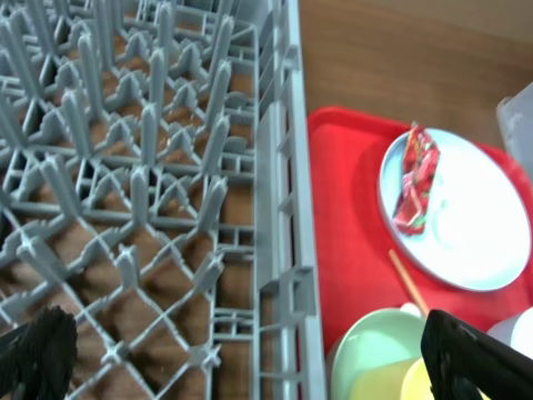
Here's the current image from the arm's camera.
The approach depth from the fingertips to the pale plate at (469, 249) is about 10 in.
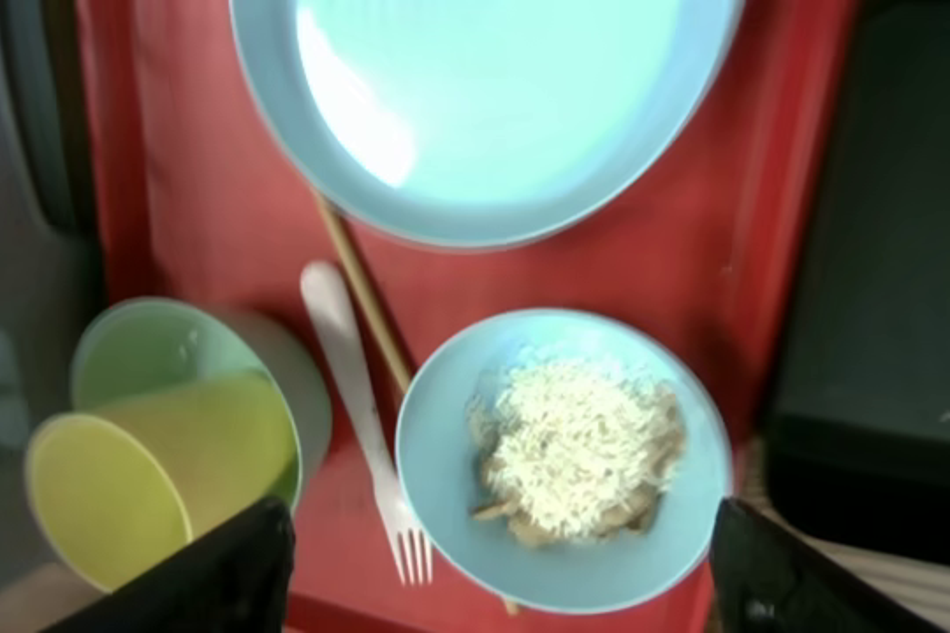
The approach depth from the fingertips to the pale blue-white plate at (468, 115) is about 6 in.
